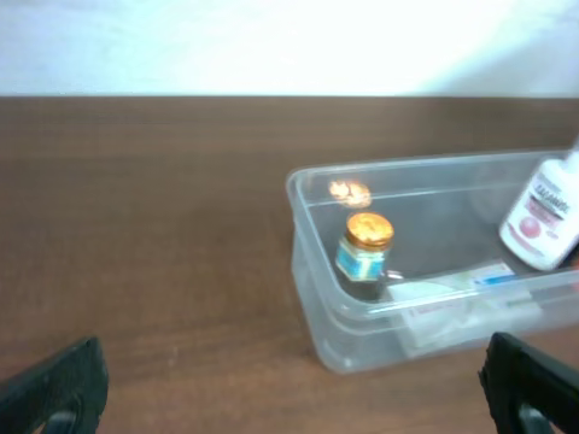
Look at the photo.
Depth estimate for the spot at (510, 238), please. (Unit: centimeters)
39.2 centimeters.
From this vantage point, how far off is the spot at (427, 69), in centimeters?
61.3 centimeters.
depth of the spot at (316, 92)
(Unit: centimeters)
60.7 centimeters.
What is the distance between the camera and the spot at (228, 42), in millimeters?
534 millimeters.
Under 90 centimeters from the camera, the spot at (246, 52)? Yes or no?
Yes.
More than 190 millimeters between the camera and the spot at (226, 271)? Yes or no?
Yes.
